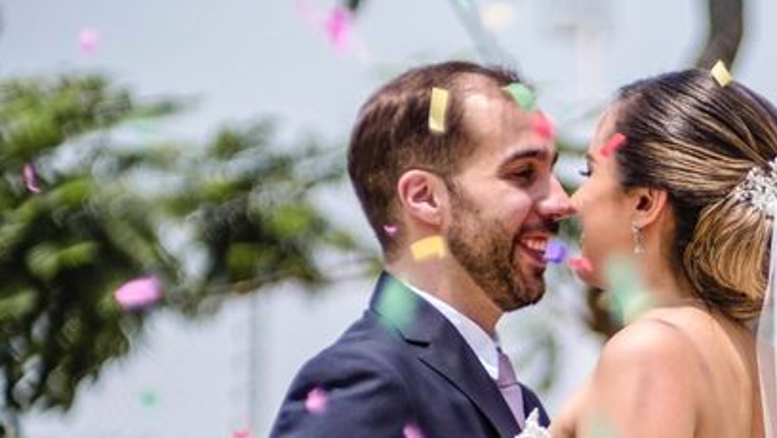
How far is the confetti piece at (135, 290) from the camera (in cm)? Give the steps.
Opposite edges: (114, 300), (162, 286)
Real span: about 15.0 cm
Span in pixels = sqrt((162 - 114)^2 + (300 - 286)^2) = 50 px
Focal length: about 1840 px
Depth = focal length * real span / span in pixels = 1840 * 15.0 / 50 = 552.0 cm
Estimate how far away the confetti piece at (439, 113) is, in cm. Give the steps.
Opposite edges: (441, 87), (436, 135)
Real span: about 8.9 cm
Span in pixels = sqrt((441 - 436)^2 + (135 - 87)^2) = 48 px
Depth = focal length * real span / span in pixels = 1840 * 8.9 / 48 = 341.2 cm
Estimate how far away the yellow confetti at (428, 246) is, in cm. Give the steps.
Opposite edges: (409, 249), (447, 249)
Real span: about 6.9 cm
Span in pixels = 447 - 409 = 38 px
Depth = focal length * real span / span in pixels = 1840 * 6.9 / 38 = 334.1 cm
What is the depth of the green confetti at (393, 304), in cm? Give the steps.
Opposite edges: (406, 286), (387, 324)
Real span: about 7.5 cm
Span in pixels = sqrt((406 - 387)^2 + (324 - 286)^2) = 42 px
Depth = focal length * real span / span in pixels = 1840 * 7.5 / 42 = 328.6 cm
